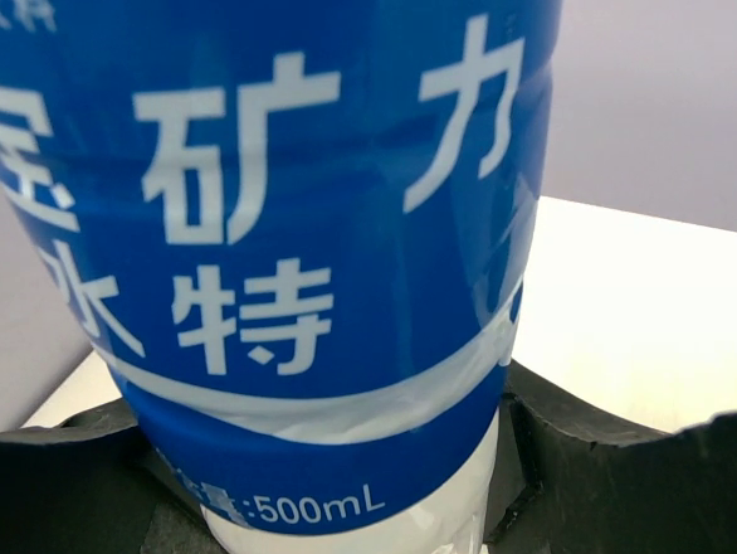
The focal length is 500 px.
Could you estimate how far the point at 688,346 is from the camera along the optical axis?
0.258 metres

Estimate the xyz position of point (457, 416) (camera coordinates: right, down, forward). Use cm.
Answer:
(1.3, 2.0, 7.2)

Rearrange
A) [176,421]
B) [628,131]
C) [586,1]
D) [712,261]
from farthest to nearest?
1. [628,131]
2. [586,1]
3. [712,261]
4. [176,421]

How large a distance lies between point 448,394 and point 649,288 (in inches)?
10.46

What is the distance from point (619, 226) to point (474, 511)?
28.2 cm

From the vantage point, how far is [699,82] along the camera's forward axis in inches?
13.56

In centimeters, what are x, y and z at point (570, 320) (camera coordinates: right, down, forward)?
(11.3, 2.4, 27.4)

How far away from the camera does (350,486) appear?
0.227 ft

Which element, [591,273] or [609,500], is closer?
[609,500]

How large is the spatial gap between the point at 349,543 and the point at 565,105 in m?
0.406

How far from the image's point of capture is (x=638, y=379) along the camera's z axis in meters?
0.248

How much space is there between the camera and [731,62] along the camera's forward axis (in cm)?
32.7

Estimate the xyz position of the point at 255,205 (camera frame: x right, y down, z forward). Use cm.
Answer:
(-1.1, -0.7, 4.8)

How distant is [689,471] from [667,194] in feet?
1.495

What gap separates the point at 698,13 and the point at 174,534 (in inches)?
15.99

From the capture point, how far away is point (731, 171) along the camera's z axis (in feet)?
1.241

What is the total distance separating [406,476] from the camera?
0.072 meters

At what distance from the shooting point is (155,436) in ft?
0.227

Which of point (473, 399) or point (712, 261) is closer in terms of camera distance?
point (473, 399)

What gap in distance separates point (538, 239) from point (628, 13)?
176 millimetres

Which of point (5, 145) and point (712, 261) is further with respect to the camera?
point (712, 261)

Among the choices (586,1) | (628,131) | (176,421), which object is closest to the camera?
(176,421)

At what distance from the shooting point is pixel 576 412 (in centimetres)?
7.7
